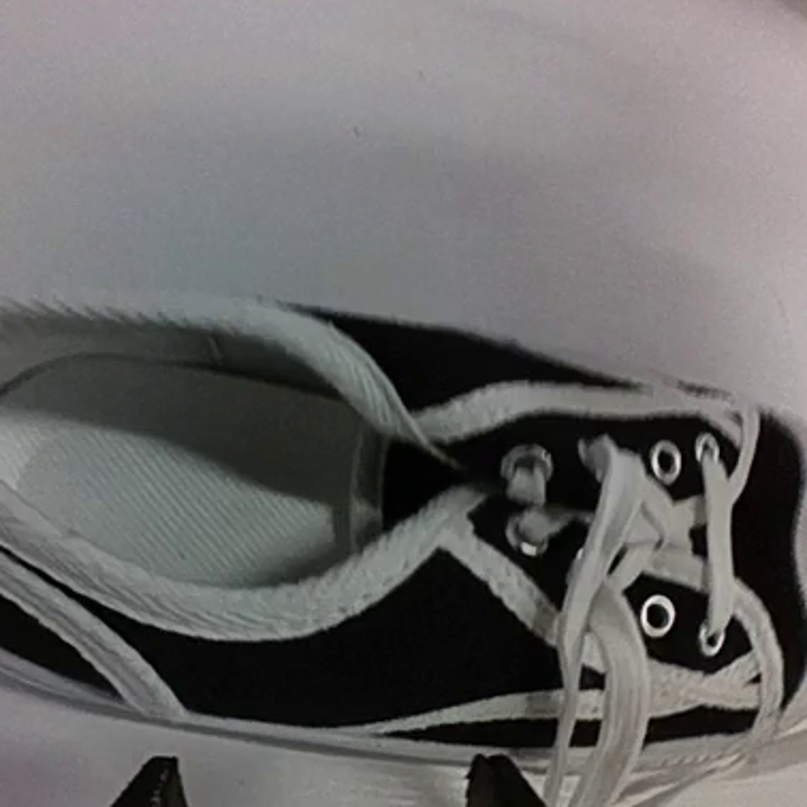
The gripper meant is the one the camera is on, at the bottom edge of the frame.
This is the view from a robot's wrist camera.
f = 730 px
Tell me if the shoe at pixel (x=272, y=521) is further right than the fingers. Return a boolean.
false
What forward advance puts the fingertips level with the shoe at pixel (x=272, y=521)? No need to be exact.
6 cm
